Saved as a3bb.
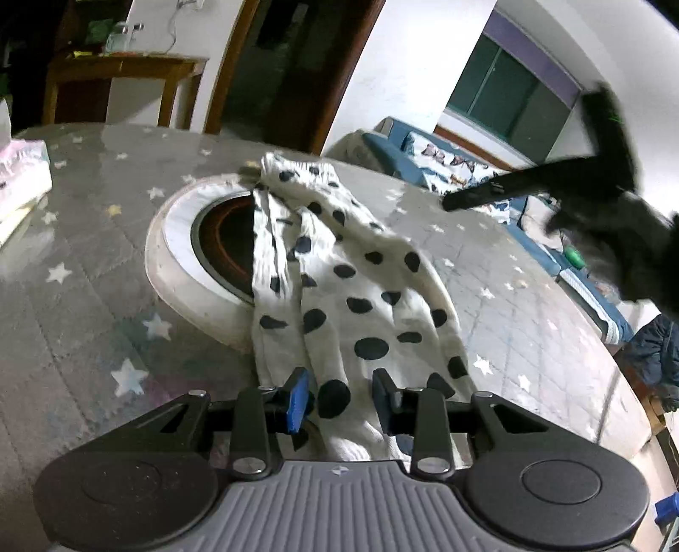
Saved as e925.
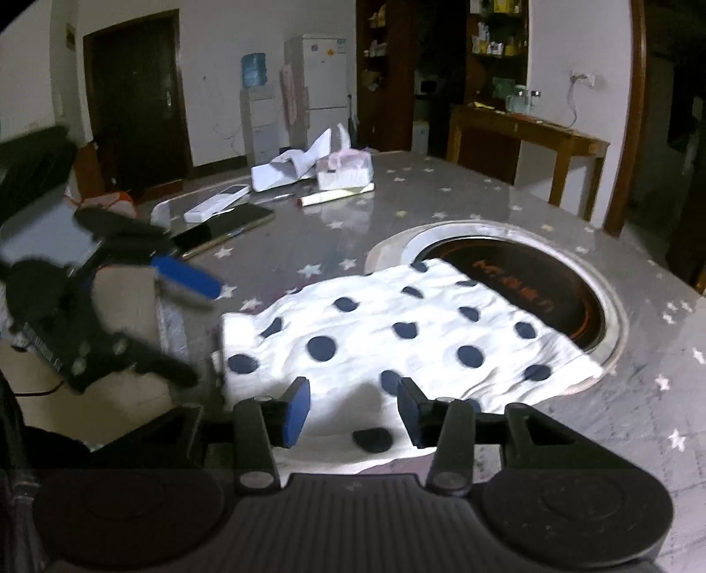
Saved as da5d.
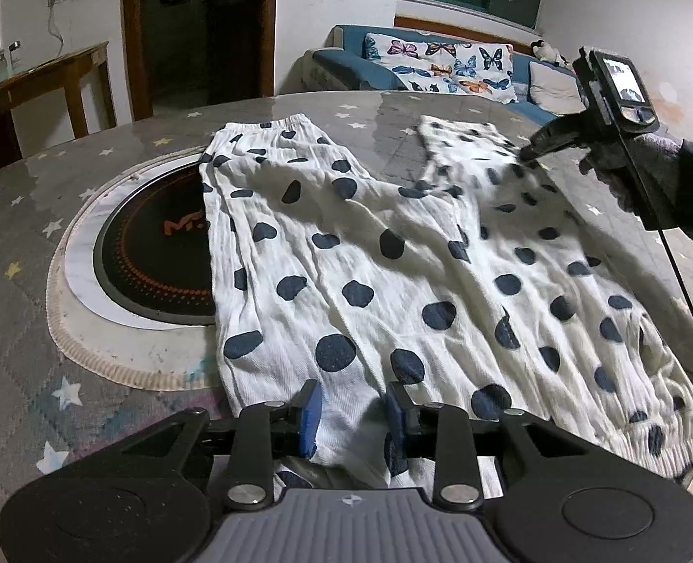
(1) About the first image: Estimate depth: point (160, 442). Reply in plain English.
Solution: The camera is 0.2 ft from point (160, 442).
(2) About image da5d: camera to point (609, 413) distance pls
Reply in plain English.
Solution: Looks like 0.5 ft.
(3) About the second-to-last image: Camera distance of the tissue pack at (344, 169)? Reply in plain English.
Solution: The camera is 1.7 ft from the tissue pack at (344, 169).
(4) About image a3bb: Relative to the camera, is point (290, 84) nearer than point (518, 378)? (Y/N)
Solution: N.
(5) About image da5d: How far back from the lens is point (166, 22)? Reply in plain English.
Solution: It's 8.7 ft away.
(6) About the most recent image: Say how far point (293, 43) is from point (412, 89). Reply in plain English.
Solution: Best guess: 2.6 ft.
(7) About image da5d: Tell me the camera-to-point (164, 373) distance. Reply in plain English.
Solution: 0.6 ft, roughly.
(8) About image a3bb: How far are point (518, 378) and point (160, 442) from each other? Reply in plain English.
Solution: It comes to 1.1 ft.
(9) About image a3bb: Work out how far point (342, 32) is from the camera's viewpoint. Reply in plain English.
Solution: Close to 5.6 ft.
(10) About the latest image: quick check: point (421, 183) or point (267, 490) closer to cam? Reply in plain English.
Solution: Point (267, 490) is nearer.
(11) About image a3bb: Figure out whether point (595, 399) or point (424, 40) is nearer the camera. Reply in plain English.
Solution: Point (595, 399) is closer.
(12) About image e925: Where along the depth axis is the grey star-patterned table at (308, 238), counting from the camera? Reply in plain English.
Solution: Approximately 1.4 ft.
